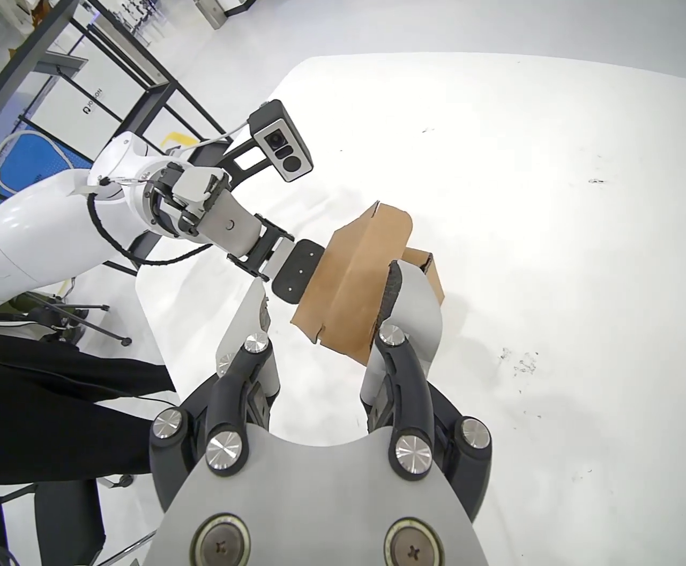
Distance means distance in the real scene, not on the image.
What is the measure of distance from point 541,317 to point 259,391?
8.30 inches

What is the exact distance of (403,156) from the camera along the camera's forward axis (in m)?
0.304

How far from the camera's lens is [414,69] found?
35.1 centimetres

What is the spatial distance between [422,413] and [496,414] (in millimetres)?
164

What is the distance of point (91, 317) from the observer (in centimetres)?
201.6

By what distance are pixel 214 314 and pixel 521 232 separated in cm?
36.8

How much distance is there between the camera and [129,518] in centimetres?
111.7

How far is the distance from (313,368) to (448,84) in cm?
38.0

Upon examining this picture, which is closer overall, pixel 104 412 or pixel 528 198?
pixel 528 198

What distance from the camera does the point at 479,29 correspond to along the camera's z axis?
123.3cm

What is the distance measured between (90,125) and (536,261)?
4.118m

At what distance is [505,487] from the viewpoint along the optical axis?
162 millimetres

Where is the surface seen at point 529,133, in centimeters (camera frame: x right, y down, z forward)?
(19.8, -14.4, 24.1)

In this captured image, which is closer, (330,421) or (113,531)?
(330,421)

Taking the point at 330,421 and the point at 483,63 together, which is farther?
the point at 483,63

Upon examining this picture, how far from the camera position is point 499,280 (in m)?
0.211

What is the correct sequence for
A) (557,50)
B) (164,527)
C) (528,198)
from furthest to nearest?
(557,50) > (528,198) > (164,527)

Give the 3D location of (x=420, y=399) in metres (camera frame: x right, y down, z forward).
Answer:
(0.024, 0.033, 0.068)

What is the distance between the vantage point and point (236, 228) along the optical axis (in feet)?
0.689

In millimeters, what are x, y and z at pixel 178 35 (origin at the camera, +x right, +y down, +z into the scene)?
(-1838, -2951, 2937)

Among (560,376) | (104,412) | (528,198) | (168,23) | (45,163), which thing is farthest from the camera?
(168,23)

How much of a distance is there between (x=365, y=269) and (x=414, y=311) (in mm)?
45

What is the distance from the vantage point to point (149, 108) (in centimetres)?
107.3
